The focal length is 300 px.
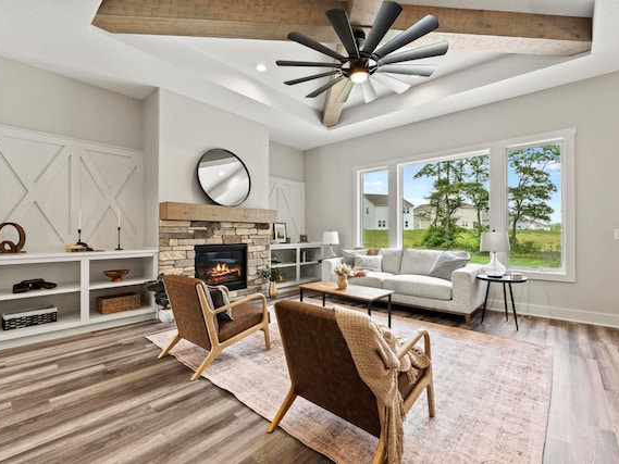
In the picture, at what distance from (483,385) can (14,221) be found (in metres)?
5.12

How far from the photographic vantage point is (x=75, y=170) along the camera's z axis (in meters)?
4.02

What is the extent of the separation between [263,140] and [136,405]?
448cm

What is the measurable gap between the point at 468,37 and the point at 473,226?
2.86 m

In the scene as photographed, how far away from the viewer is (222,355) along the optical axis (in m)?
2.93

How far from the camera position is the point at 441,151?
5148mm

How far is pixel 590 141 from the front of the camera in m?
3.84

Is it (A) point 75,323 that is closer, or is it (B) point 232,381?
(B) point 232,381

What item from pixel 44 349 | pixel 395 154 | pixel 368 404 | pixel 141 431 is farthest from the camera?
pixel 395 154

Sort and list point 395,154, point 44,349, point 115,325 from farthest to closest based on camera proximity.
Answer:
point 395,154 → point 115,325 → point 44,349

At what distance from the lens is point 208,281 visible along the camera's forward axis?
184 inches

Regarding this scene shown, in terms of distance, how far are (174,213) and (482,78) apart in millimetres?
4586

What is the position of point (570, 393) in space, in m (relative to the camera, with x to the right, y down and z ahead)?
(1.94, 1.20, 2.20)

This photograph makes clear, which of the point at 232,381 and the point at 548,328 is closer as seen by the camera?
the point at 232,381

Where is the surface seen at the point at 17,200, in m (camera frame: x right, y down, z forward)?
(-3.40, -0.37, 3.62)

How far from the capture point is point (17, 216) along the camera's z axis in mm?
3610

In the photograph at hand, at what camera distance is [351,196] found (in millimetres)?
6436

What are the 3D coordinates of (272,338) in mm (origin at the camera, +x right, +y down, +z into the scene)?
(-407, 1186, 3381)

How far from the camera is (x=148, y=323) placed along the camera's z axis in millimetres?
4012

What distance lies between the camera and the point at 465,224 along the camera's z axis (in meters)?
5.07

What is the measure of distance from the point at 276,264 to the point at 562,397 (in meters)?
4.56

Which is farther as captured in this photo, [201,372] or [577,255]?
[577,255]

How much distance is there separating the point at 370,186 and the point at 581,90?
11.4ft
